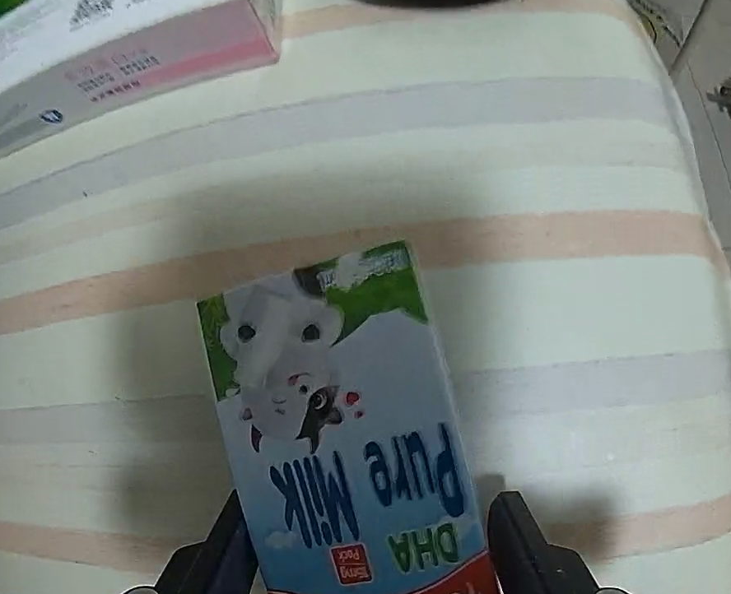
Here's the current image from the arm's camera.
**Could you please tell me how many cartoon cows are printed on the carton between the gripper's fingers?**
One cow

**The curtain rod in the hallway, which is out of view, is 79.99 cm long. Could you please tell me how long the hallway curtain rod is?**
79.99 cm

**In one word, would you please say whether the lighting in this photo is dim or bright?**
Dim

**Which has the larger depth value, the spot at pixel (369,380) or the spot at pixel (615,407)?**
The spot at pixel (615,407).

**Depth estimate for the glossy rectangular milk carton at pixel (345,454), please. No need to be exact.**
9 cm.

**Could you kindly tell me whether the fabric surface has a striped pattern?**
Yes, it does

